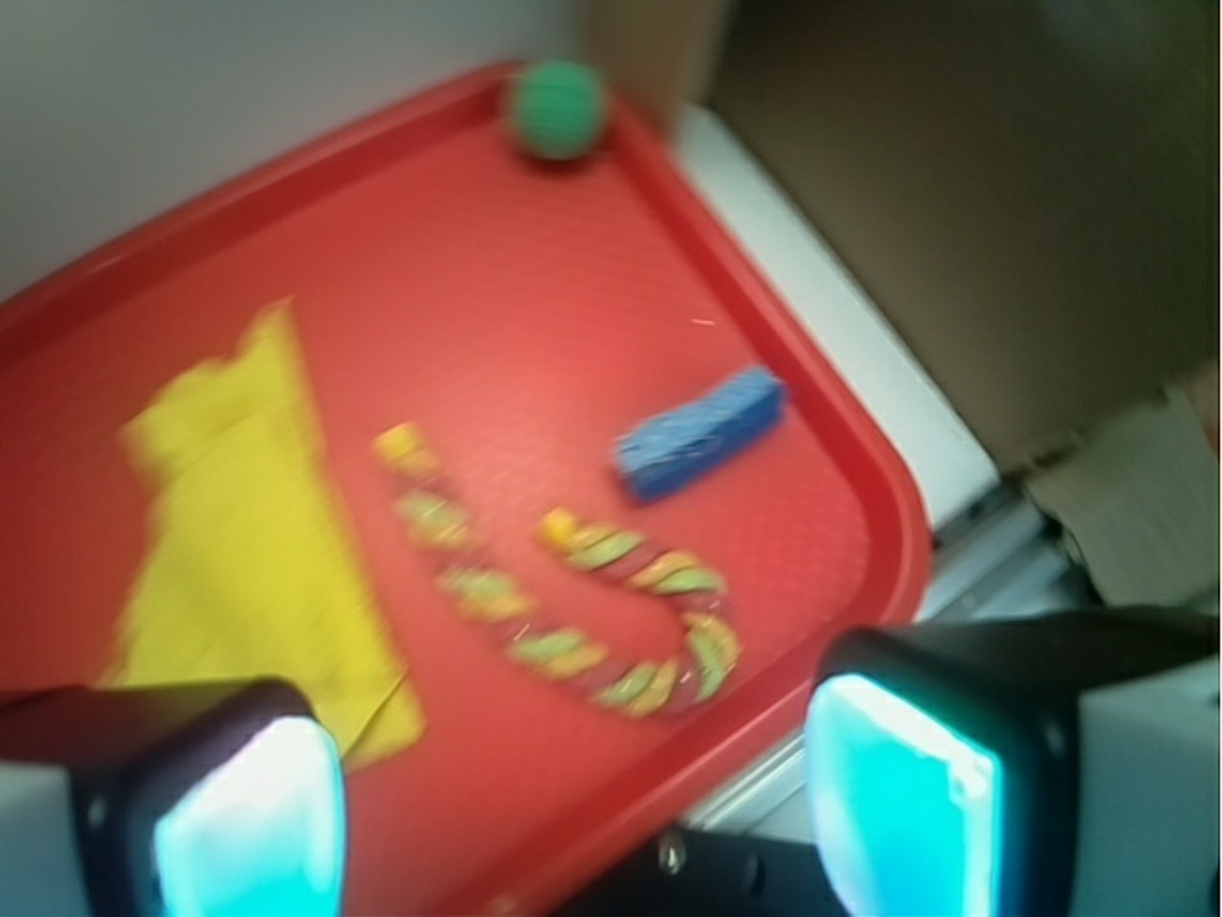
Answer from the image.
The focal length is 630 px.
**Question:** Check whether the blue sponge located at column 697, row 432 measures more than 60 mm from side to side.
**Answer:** no

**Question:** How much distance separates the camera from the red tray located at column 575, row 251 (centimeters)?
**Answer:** 28.6 cm from the camera.

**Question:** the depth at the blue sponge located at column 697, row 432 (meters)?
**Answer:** 0.244 m from the camera.

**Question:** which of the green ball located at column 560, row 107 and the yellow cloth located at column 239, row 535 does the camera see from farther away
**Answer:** The green ball is the farther one.

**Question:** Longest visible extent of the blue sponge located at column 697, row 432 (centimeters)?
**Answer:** Estimated 7.5 cm.

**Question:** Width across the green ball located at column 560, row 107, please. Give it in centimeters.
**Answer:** Best guess: 4.6 cm.

